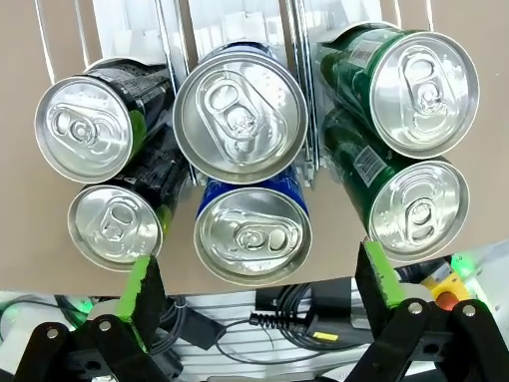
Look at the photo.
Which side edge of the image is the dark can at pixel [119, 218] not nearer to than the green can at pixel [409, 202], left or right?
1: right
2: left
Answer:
1
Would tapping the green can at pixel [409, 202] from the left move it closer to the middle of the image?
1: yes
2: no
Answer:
2
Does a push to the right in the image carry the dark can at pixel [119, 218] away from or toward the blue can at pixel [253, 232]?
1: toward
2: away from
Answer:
1
